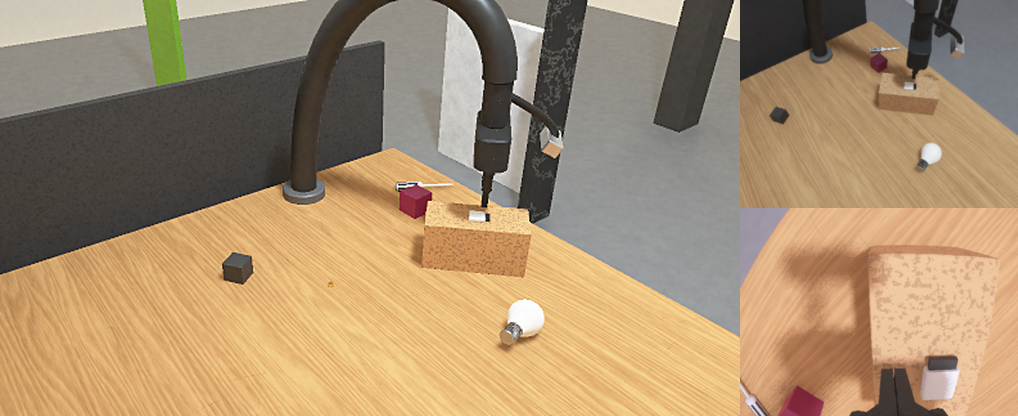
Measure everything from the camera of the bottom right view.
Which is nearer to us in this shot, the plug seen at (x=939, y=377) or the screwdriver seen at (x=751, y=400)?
The plug

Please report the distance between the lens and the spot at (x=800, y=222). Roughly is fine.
~8 inches

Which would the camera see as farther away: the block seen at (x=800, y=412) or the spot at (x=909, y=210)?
The block seen at (x=800, y=412)

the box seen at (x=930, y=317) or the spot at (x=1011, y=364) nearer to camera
The box seen at (x=930, y=317)

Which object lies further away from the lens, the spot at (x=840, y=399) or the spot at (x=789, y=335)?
The spot at (x=840, y=399)

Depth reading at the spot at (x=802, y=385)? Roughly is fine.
~11 inches

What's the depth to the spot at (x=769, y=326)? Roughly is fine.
~9 inches

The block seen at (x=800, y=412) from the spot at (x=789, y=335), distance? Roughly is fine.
~4 inches

